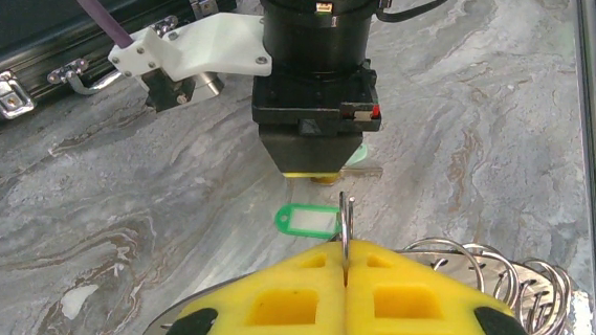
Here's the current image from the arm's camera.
Operator: Keeping the black case at [44, 29] where it is, which way must the green tag be moved to reach it, right or left?
Robot: Left.
Operator: Would moving the gripper ahead by 40 centimeters carry its fingertips past the black case at [44, 29]? Answer yes or no.
Robot: Yes.
Operator: If the gripper travels 21 centimeters the way it's pointing, do its fingertips pass the point level with the green tag? Answer yes or no.
Robot: Yes.
